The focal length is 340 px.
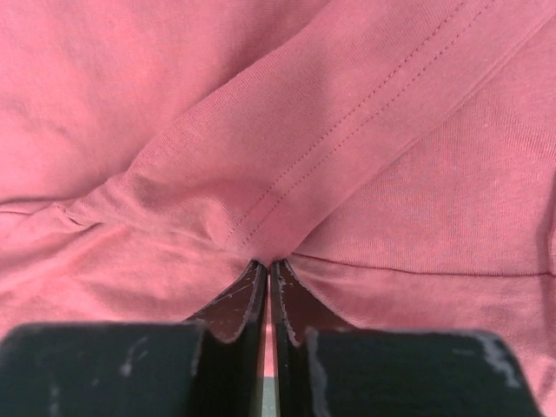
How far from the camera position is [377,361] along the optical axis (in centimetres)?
3.2

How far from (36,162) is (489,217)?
19.5cm

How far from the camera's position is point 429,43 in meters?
0.110

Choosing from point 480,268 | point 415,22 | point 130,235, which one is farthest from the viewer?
point 130,235

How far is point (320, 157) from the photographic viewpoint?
0.424ft

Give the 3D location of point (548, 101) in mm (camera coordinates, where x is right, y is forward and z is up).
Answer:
(87, 108, 36)

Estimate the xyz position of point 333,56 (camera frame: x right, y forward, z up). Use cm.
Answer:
(1.9, 11.7, 5.3)

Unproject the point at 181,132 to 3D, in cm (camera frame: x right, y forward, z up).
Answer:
(-3.7, 13.1, 3.1)

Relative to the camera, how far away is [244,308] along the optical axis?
8.4 cm

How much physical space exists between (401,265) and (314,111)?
0.229ft

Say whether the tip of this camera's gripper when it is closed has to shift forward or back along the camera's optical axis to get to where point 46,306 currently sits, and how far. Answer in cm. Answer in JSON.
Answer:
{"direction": "forward", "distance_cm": 2.3}

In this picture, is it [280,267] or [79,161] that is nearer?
[280,267]

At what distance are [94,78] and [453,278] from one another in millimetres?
167

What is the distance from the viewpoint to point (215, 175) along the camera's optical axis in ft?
0.452

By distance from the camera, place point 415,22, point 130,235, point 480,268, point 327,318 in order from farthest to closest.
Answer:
1. point 130,235
2. point 480,268
3. point 415,22
4. point 327,318

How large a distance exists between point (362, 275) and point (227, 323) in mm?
84

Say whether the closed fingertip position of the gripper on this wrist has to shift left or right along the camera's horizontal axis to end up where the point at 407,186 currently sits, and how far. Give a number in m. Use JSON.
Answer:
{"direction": "right", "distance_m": 0.052}

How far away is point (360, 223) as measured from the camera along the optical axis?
0.135 m

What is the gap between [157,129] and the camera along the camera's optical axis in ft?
0.458

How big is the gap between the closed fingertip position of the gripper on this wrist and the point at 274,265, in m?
0.027

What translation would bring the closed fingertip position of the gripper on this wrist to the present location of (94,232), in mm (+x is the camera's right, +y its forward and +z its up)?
(-81, 7, 10)

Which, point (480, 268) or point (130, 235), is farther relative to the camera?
point (130, 235)

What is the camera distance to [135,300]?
0.532 ft

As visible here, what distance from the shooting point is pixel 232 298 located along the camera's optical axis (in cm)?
9.2

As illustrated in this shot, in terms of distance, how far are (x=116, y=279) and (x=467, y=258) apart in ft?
0.505

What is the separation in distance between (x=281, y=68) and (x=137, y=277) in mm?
113

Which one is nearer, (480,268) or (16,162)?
(480,268)
